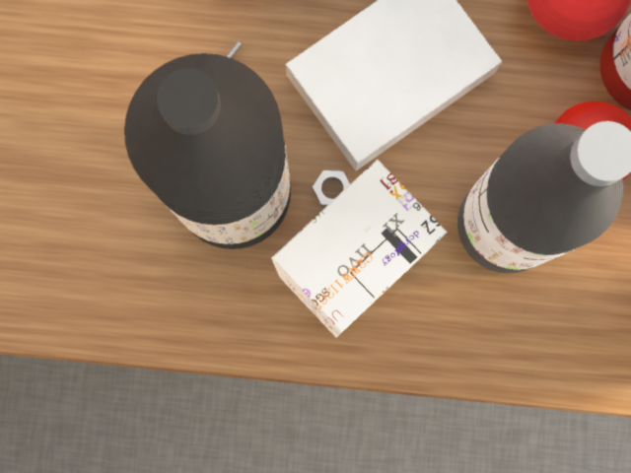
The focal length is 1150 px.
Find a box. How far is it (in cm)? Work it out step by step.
Location: (357, 247)
Edge pixels: (322, 211), (391, 284)
Size in the image = √((391 - 322)² + (284 - 211)²) = 100 px
True size ≈ 6.1 cm
Distance = focal length · true size / size in the image = 1150 · 6.1 / 100 = 70.2 cm
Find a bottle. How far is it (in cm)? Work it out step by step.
Location: (211, 148)
Edge pixels: (162, 200), (273, 95)
Size in the image = √((273 - 162)² + (200 - 95)²) = 153 px
True size ≈ 8.5 cm
Distance = focal length · true size / size in the image = 1150 · 8.5 / 153 = 63.9 cm
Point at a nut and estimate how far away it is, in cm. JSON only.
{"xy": [325, 177], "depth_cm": 85.9}
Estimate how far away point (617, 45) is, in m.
0.830
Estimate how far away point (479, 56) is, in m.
0.847
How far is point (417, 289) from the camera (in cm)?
86.4
